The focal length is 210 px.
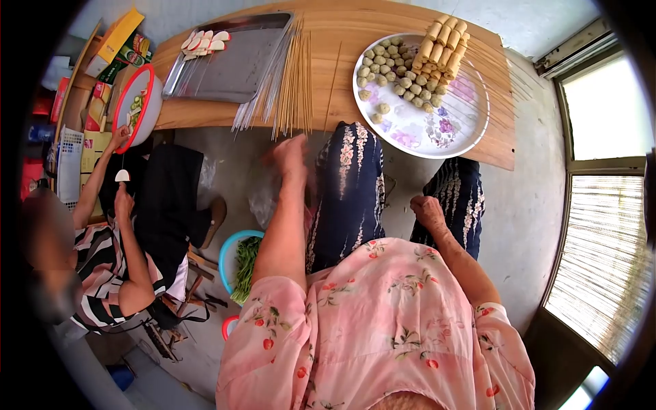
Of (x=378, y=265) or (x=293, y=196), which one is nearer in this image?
(x=378, y=265)

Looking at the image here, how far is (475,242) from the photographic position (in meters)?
0.43

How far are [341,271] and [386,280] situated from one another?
0.254ft

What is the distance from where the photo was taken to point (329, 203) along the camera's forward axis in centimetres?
35.7

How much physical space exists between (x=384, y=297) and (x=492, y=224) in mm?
797

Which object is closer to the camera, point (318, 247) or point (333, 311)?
point (333, 311)

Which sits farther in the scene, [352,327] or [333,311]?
[333,311]

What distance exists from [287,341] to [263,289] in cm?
10.0

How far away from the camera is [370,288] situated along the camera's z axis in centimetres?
27.3

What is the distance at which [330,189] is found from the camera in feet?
1.17

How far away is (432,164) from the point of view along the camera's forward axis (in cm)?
77.5

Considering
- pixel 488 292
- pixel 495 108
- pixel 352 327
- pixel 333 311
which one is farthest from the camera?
pixel 495 108

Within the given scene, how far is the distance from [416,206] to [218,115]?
61.3 centimetres

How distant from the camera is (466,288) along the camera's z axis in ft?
0.98

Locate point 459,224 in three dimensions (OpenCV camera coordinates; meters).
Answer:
(0.284, 0.057, 0.446)

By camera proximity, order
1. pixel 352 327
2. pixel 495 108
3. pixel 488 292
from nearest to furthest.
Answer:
pixel 352 327, pixel 488 292, pixel 495 108

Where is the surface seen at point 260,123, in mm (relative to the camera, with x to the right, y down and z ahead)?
(-207, -201, 490)

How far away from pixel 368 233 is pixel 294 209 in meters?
0.14

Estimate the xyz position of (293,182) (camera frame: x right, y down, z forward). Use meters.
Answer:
(-0.087, -0.034, 0.376)

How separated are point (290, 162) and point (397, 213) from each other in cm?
50.9

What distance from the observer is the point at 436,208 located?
1.478 ft

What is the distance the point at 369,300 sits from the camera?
0.25 m

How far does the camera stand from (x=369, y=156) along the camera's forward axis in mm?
352
